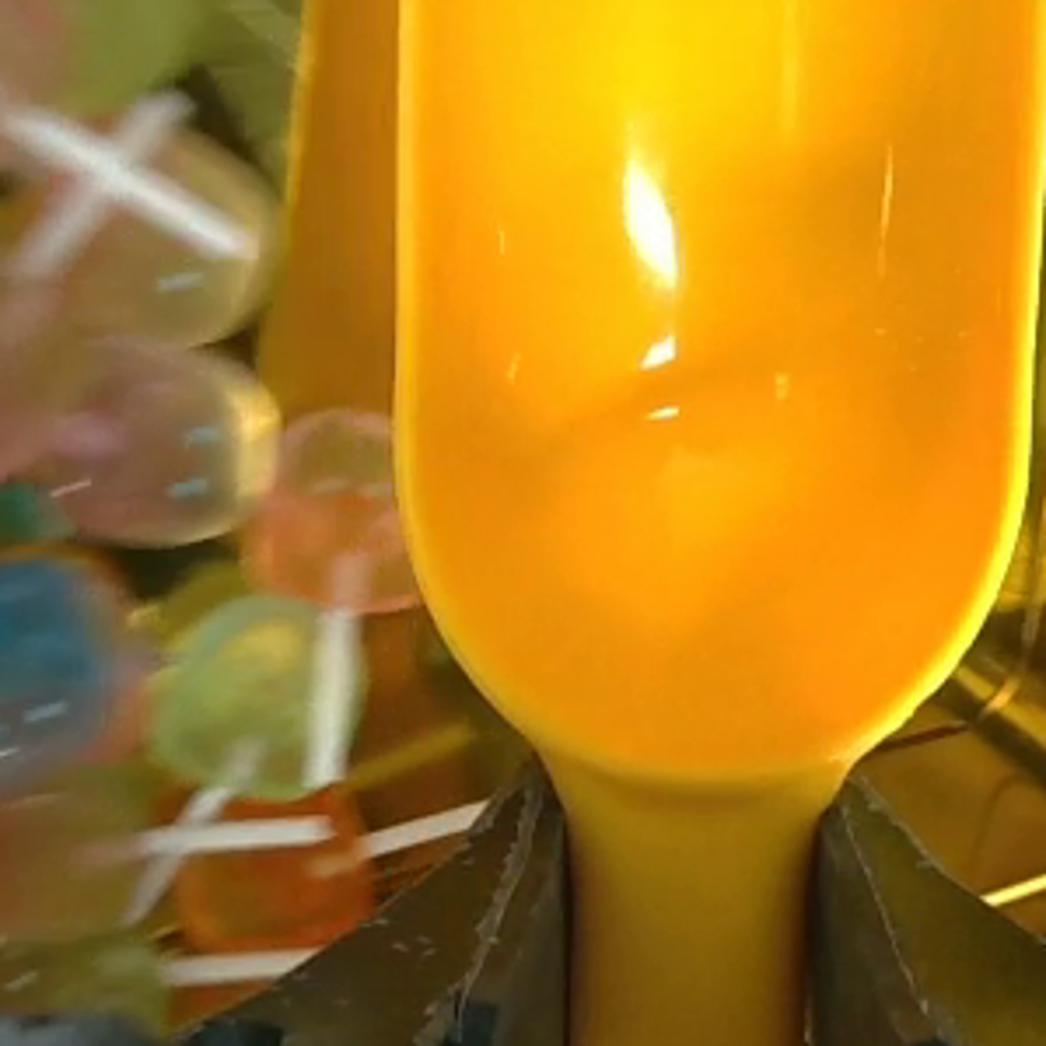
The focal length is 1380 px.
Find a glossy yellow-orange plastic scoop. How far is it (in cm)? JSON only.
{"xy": [729, 8], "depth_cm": 11.3}
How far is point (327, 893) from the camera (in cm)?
16.4
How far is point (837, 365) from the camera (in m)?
0.118
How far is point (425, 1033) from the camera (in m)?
0.077
